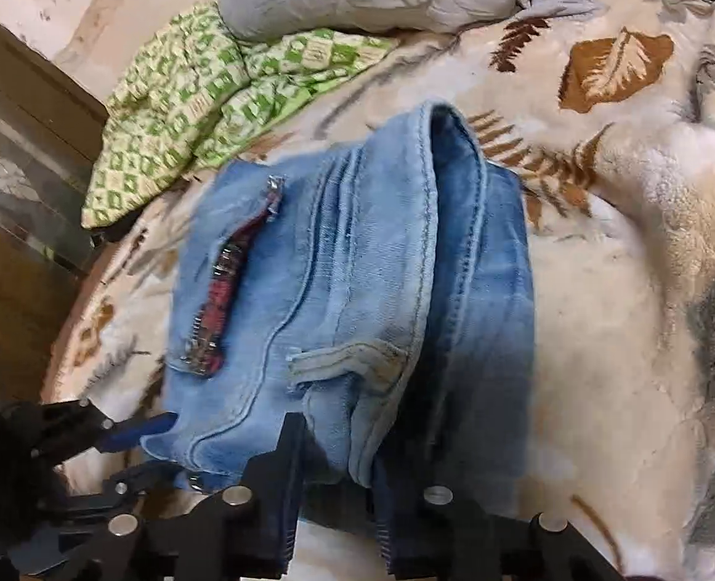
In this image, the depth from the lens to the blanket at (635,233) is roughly 0.143 metres.
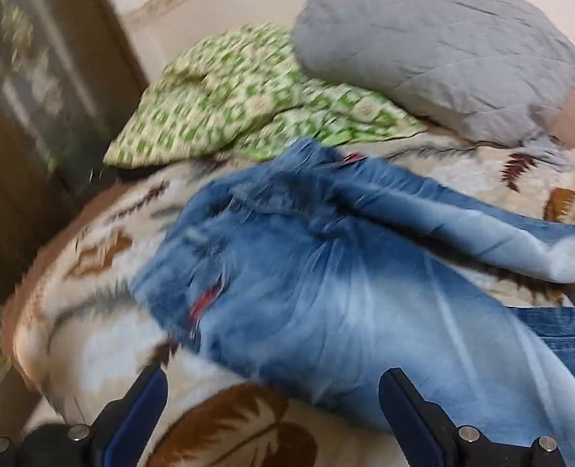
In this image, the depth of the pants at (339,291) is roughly 0.240 metres.
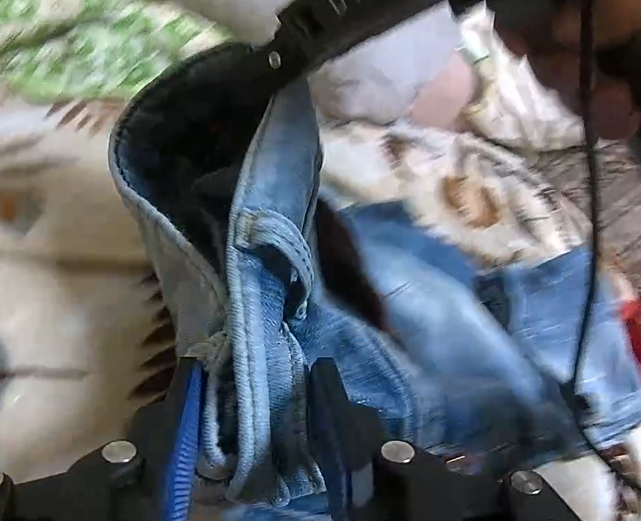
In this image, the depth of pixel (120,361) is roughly 0.188 metres.
